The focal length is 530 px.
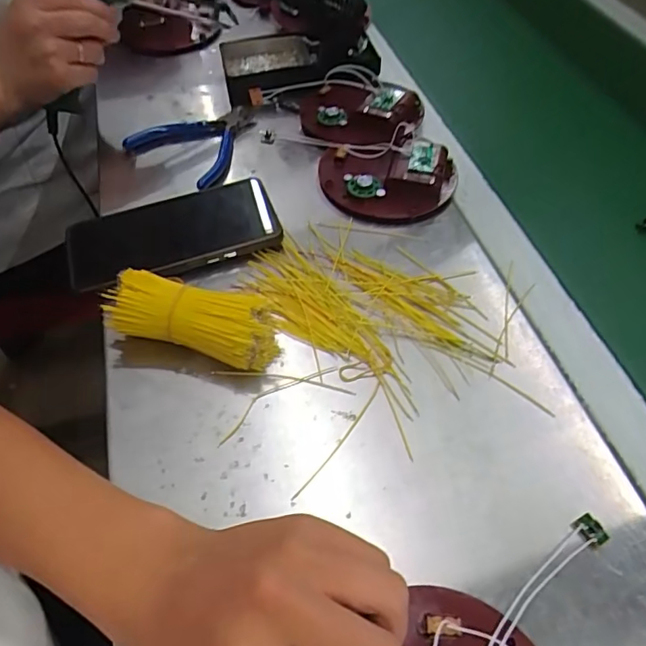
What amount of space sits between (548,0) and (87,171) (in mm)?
990

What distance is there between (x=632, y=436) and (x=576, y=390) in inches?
1.65

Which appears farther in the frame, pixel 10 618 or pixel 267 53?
pixel 267 53

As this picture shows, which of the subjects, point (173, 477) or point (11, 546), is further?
point (173, 477)

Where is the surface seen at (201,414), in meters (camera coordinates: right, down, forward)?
(-0.078, 0.058, 0.335)

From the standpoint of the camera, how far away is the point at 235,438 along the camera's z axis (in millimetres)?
328

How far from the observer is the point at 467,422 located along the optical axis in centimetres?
32.9

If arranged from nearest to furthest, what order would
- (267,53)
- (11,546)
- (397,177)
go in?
(11,546) < (397,177) < (267,53)

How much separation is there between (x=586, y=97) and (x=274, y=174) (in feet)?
3.692

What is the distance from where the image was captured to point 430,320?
37.7 centimetres

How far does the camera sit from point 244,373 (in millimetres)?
355

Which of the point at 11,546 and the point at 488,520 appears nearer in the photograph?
the point at 11,546

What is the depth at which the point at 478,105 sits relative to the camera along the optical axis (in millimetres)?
1429

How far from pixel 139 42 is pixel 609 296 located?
23.38 inches

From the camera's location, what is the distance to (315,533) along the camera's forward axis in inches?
9.22

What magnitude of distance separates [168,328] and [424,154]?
265 millimetres

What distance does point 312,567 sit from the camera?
0.706ft

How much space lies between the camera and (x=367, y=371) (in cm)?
35.3

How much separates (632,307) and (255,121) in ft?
1.330

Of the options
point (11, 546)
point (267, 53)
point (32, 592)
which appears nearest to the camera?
point (11, 546)

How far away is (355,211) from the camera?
17.49 inches

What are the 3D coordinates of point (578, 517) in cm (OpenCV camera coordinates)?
(14.4, 11.0, 29.6)

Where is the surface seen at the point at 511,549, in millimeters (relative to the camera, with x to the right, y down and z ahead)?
(104, 125, 289)
